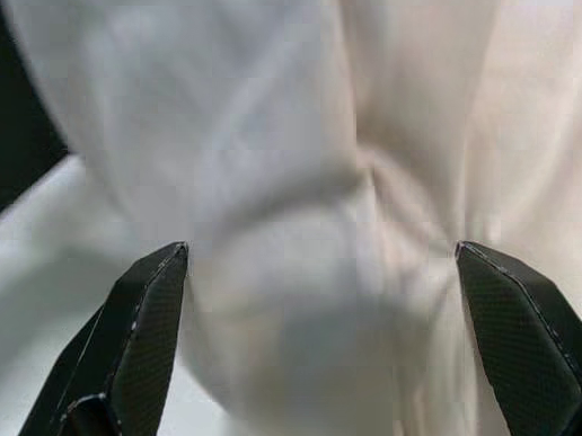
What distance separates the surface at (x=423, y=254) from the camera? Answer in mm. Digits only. 115
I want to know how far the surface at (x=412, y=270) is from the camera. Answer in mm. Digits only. 115
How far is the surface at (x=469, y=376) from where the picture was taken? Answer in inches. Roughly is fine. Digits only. 5
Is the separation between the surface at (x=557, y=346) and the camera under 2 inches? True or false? False
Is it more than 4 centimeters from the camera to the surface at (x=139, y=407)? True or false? True
